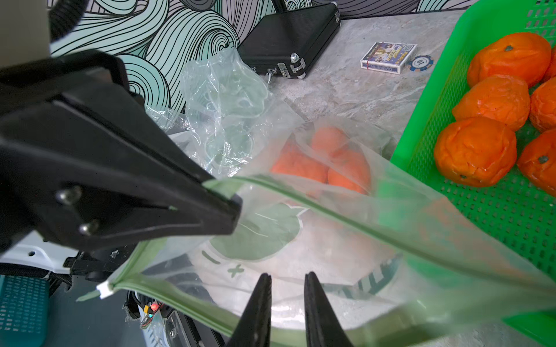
* **the green basket near (512,210) distance (gripper tips):** 29.3 cm.
* **in-plane offset from the tool axis to the orange near (475,152):** 21.3 cm to the right and 0.8 cm up.
* **axial distance tip to the orange near (475,152):** 14.3 cm.
